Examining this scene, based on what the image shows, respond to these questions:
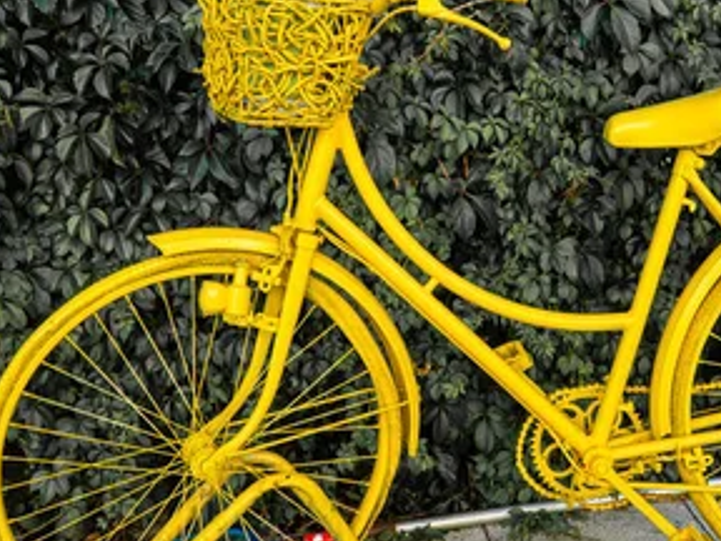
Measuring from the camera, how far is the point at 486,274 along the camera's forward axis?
354 centimetres

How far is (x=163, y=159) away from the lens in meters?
3.44

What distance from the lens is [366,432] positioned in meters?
3.60

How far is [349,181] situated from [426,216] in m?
0.25

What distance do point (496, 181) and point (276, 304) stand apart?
0.85 metres

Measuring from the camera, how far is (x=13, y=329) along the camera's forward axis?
348 cm

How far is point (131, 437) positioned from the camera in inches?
145

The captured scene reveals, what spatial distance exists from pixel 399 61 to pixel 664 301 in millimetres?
1067

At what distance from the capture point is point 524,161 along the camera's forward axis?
3412 millimetres

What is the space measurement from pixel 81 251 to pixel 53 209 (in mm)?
141

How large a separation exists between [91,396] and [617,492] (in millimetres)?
1526

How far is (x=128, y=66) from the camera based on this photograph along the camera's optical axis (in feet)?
11.0

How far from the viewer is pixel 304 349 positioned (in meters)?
3.30

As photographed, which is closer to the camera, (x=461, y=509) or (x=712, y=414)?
(x=712, y=414)

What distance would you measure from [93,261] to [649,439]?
5.23ft

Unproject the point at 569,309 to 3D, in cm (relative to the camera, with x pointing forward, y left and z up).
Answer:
(357, -62, -12)

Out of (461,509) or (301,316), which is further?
(461,509)

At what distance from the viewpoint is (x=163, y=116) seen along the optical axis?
343 cm

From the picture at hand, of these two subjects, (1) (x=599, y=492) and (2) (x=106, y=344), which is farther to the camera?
(2) (x=106, y=344)

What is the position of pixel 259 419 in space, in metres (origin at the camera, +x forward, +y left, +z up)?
(2.85, 0.23, -0.34)

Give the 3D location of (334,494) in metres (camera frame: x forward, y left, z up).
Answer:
(3.72, 0.08, -0.67)
